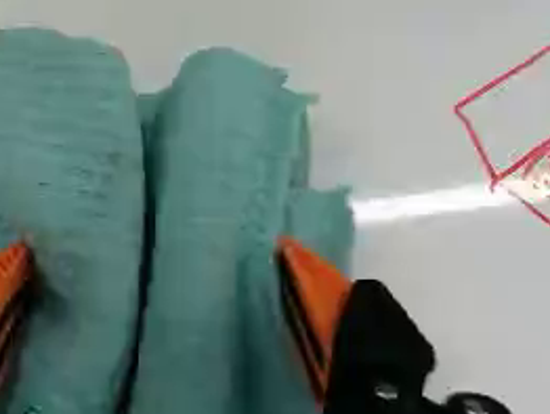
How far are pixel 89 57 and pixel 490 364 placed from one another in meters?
0.19

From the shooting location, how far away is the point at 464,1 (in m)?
0.30

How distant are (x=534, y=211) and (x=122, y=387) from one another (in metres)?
0.19

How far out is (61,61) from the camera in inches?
6.61

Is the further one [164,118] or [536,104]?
[536,104]

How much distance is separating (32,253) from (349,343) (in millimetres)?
98

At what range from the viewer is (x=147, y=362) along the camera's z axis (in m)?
0.15

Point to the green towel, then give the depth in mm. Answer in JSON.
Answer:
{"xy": [45, 148], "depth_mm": 159}

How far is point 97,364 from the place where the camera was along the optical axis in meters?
0.14

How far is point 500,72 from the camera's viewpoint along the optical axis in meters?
0.28

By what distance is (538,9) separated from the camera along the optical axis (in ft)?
1.01

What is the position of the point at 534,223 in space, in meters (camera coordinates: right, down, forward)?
(0.107, 0.006, 0.245)

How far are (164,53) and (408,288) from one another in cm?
15.5

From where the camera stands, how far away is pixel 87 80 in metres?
0.17

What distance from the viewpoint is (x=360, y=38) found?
0.27 metres

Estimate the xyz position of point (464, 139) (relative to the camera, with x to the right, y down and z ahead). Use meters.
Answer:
(0.085, -0.032, 0.258)

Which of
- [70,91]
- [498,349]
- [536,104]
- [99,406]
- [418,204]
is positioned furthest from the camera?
[536,104]

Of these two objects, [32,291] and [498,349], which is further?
[498,349]
